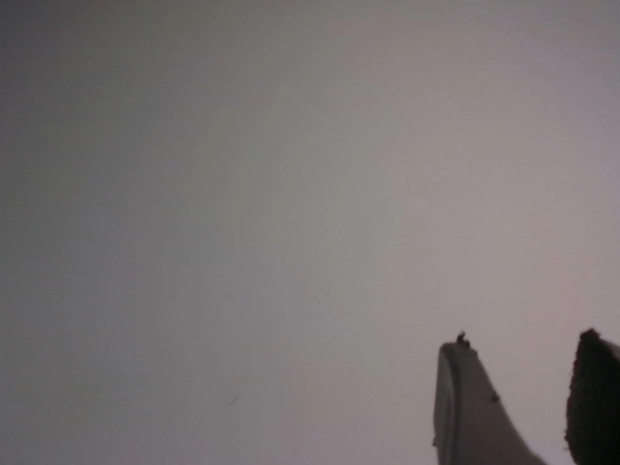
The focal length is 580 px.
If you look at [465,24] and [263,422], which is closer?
[263,422]

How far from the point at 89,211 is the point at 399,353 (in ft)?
0.896

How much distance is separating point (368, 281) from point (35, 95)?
313 millimetres

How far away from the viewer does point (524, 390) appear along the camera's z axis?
0.465 m

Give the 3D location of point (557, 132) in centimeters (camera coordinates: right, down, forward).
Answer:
(20.7, -8.3, 50.0)

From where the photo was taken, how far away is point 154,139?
0.482 meters

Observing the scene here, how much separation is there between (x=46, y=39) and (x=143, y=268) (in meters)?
0.212

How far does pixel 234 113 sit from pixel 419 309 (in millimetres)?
220

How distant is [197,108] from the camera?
488 mm

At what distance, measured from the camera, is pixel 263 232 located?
474mm

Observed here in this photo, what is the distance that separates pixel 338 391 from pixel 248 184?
7.10 inches

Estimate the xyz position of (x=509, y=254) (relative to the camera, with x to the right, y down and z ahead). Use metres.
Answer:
(0.162, 0.018, 0.481)

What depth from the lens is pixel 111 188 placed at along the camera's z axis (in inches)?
18.64

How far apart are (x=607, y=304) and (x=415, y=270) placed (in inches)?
6.15

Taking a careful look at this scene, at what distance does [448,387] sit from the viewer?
0.096 metres

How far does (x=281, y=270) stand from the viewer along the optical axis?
1.540ft

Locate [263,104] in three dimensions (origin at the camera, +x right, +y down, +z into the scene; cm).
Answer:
(-3.9, -10.7, 49.1)

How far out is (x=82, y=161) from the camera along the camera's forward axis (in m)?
0.476

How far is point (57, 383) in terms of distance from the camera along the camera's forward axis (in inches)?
17.66
